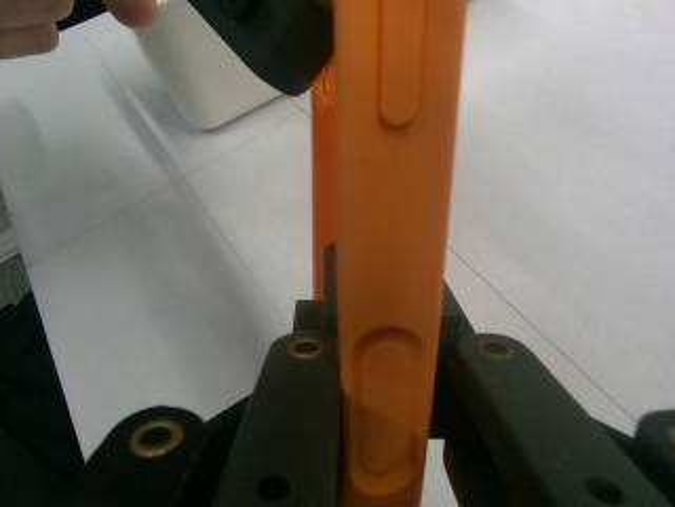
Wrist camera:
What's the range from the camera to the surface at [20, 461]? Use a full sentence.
The scene depth at the surface at [20, 461] is 23.9 centimeters.
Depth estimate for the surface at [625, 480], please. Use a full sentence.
From the viewpoint of this photo, the surface at [625, 480] is 5.0 centimeters away.
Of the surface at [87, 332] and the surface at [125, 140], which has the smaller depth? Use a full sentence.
Of the surface at [125, 140] and the surface at [87, 332], the one nearer the lens is the surface at [87, 332].
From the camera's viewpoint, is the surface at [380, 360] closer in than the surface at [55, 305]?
Yep.
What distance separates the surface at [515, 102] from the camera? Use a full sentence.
As far as I can tell, the surface at [515, 102] is 29.2 centimeters from the camera.
